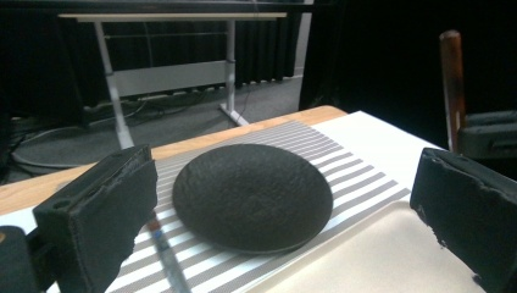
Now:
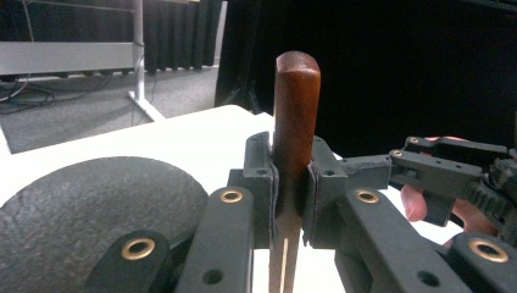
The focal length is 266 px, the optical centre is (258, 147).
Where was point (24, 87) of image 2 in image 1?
[144, 104]
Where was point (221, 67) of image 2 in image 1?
[305, 76]
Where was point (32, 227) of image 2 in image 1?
[198, 190]
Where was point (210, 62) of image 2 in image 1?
[290, 73]
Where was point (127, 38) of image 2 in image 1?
[219, 57]
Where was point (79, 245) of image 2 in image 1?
[230, 205]
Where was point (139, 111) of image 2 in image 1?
[229, 121]
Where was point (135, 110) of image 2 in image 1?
[226, 120]
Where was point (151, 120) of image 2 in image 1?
[240, 128]
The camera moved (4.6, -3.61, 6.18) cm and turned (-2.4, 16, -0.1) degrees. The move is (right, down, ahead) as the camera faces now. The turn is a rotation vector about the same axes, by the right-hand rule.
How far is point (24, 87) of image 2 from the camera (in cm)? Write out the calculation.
Same point in image 1: (144, 104)
Lens distortion: small
With the camera's turn undone = (144, 104) rotated by (2.4, -16, 0.1) degrees = (40, 83)
Disparity in x = 40 − 24 = 16 px
Pixels from centre = 40 − 258 = -218 px
Depth = (focal length × move right − pixels from centre × move ahead) ÷ disparity = (266 × 4.6 − (-218) × 6.18) ÷ 16 = (1223.6 − (-1347.24)) ÷ 16 = 2570.84 ÷ 16 = 160.7 cm
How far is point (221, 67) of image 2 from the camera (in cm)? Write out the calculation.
Same point in image 1: (305, 76)
Lens distortion: small
With the camera's turn undone = (305, 76) rotated by (2.4, -16, 0.1) degrees = (230, 65)
Disparity in x = 230 − 221 = 9 px, too small to triangulate
Depth by eye ≈ 150.1 cm
